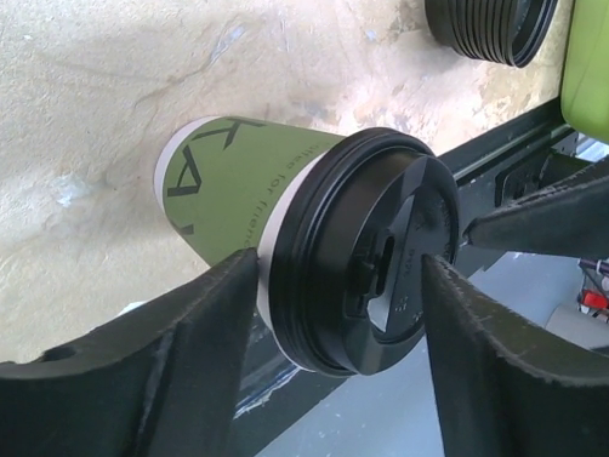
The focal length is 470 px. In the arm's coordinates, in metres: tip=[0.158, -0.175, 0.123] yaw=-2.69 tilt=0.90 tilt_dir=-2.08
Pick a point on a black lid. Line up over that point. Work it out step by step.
Black lid: pixel (374, 207)
Going straight down, the gripper lands at: (338, 258)
Offset right in the picture ≈ 0.008 m
Offset up in the picture ≈ 0.018 m
Picture right, in the arm's axes = (cos(yaw), sin(yaw)) = (cos(-2.69), sin(-2.69)) = (-0.900, -0.436)
Picture up, in the arm's axes = (-sin(yaw), cos(yaw)) = (0.436, -0.900)
Move = offset right × picture right + offset up × picture up = 0.008 × (-0.900, -0.436) + 0.018 × (0.436, -0.900) = (0.001, -0.020) m
New position = tip + move = (0.158, -0.175) + (0.001, -0.020) = (0.159, -0.195) m
Distance to move = √(0.001² + (-0.020)²) = 0.02002 m
Lined up before the move (within 0.02 m)? 0.02002 ≥ 0.02, so no
